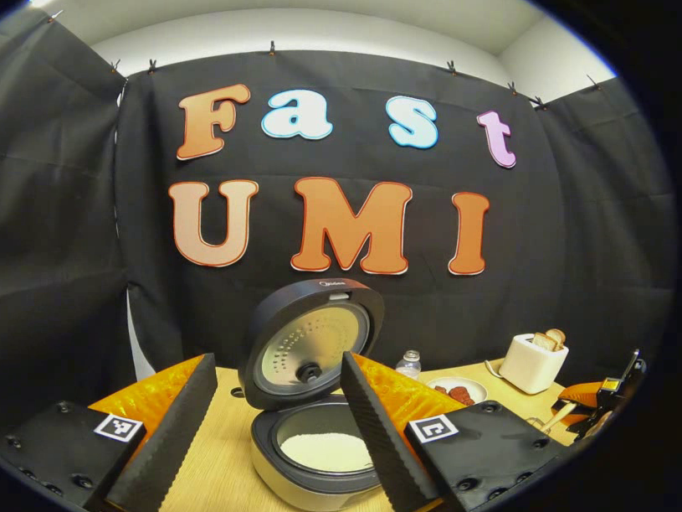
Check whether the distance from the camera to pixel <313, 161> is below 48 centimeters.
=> no
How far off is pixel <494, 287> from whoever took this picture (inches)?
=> 34.0 inches
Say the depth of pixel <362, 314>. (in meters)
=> 0.384 meters
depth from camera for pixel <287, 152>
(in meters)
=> 0.752 meters
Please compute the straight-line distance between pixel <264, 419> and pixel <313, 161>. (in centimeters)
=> 75.1 centimeters
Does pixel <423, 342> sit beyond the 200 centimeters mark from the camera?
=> no
